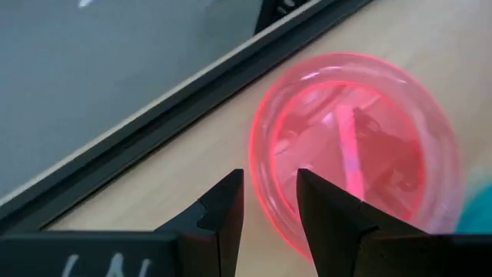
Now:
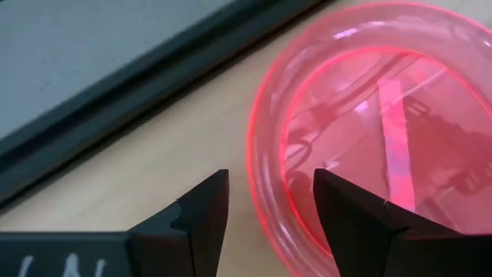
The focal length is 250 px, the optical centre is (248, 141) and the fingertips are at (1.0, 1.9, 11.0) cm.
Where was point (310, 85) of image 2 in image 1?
[290, 109]
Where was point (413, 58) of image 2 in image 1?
[358, 87]
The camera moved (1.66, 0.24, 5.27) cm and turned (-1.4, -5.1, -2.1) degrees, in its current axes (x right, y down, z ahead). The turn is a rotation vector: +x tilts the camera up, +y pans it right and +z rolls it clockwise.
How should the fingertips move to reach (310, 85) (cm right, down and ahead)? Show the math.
Match in image 1: (290, 109)
Lens distortion: small
With the camera's turn undone = (290, 109) rotated by (1.4, 5.1, 2.1) degrees = (315, 104)
Disparity in y = 104 − 85 = 19 px
Pixels from centre = 104 − 141 = -37 px
Depth = (focal length × move down − pixels from centre × move ahead) ÷ disparity = (250 × 0.24 − (-37) × 5.27) ÷ 19 = (60 − (-194.99)) ÷ 19 = 254.99 ÷ 19 = 13.4 cm
Right of the camera = (x − centre x) × depth ÷ focal length = (310 − 248) × 13.4 ÷ 250 = 3.3 cm
Down from the camera = (y − centre y) × depth ÷ focal length = (85 − 141) × 13.4 ÷ 250 = -3.0 cm
From the fingertips = (right, down, depth) − fingertips = (3.3, -3.0, 13.4) − (1.0, 1.9, 11.0) = (2.3, -4.9, 2.4) cm
Between the fingers? no
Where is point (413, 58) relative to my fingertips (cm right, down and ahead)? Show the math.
Match in image 1: (358, 87)
Lens distortion: small
With the camera's turn undone = (358, 87) rotated by (1.4, 5.1, 2.1) degrees = (389, 83)
Disparity in y = 83 − 58 = 25 px
Pixels from centre = 83 − 141 = -58 px
Depth = (focal length × move down − pixels from centre × move ahead) ÷ disparity = (250 × 0.24 − (-58) × 5.27) ÷ 25 = (60 − (-305.66)) ÷ 25 = 365.66 ÷ 25 = 14.6 cm
Right of the camera ≈ 9.8 cm
Down from the camera ≈ -4.9 cm
From the fingertips = (right, down, depth) − fingertips = (9.8, -4.9, 14.6) − (1.0, 1.9, 11.0) = (8.8, -6.8, 3.6) cm
Between the fingers? no
